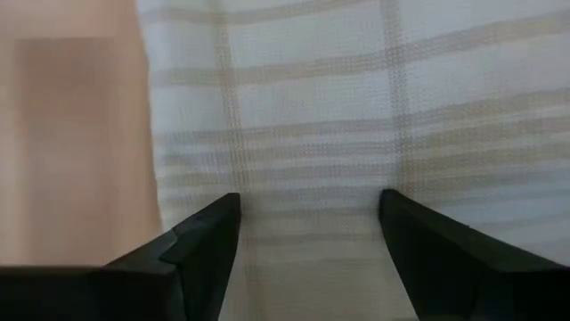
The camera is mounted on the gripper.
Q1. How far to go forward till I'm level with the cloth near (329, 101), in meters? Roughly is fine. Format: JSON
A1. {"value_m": 0.01}

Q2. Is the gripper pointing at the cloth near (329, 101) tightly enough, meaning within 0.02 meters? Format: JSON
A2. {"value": false}

